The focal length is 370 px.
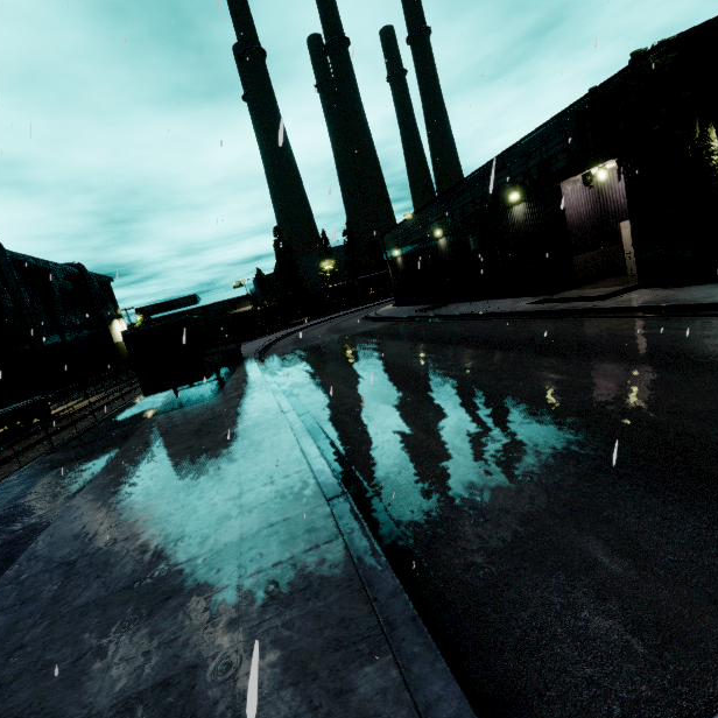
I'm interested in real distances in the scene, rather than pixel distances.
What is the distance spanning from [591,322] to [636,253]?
182 inches

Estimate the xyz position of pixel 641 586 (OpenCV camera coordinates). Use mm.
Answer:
(2469, 1990, 3297)

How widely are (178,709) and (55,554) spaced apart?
471 cm

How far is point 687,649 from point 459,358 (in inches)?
406

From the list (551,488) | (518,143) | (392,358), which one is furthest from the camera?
(518,143)

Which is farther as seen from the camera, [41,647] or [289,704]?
[41,647]

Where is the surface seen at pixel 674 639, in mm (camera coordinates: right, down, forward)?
(2365, 2101, 2837)

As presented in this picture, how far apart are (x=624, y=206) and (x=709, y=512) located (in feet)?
57.3

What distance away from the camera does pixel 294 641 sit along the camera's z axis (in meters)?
3.36

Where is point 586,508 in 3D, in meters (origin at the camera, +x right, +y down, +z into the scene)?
(2.65, 1.74, 4.38)

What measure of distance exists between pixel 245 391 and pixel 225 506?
10144 mm

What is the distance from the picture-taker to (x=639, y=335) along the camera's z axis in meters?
10.1

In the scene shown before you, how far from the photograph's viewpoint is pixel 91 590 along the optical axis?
4.91 meters

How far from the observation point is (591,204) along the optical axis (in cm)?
1767

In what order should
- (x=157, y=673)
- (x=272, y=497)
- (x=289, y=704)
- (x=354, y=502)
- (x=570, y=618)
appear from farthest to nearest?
1. (x=272, y=497)
2. (x=354, y=502)
3. (x=157, y=673)
4. (x=570, y=618)
5. (x=289, y=704)

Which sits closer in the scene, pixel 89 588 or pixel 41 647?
pixel 41 647

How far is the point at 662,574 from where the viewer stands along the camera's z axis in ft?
11.0

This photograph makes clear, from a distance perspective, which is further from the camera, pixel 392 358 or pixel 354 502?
pixel 392 358

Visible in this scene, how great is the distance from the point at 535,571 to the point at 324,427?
21.0 ft

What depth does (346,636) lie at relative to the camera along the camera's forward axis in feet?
10.7

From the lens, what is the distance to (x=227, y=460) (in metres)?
8.25

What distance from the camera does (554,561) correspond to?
3.79 m

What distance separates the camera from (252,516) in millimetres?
5651
